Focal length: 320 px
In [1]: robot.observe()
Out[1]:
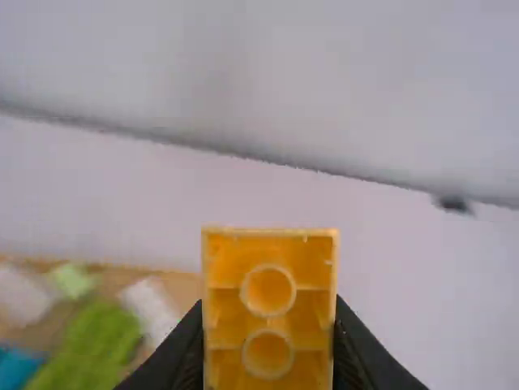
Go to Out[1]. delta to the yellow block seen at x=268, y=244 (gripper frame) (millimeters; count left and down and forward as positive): 0, -31, -10
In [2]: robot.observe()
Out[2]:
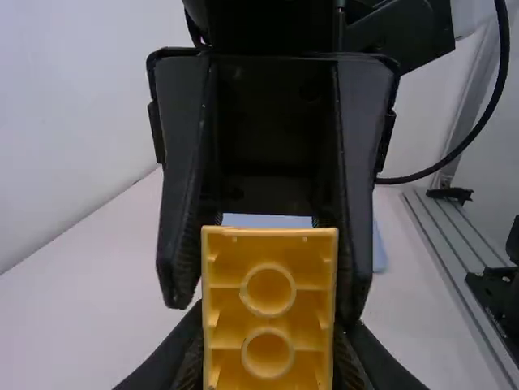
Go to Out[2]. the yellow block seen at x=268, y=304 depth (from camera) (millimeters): 72
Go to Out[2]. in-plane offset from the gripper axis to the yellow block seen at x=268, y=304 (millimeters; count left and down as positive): 0, -19
